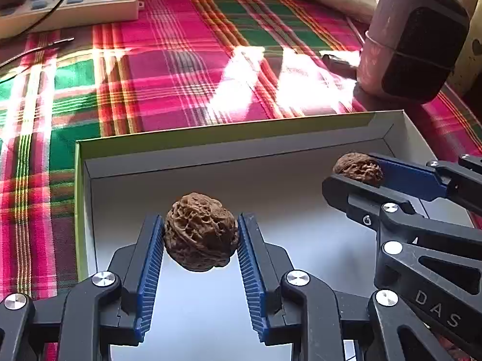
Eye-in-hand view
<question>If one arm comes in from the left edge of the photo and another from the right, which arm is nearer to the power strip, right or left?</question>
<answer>Left</answer>
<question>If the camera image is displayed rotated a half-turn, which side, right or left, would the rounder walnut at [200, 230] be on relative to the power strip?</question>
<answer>Left</answer>
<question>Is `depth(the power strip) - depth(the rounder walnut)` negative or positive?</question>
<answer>Positive</answer>
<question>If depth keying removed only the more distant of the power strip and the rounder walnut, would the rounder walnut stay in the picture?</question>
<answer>Yes</answer>
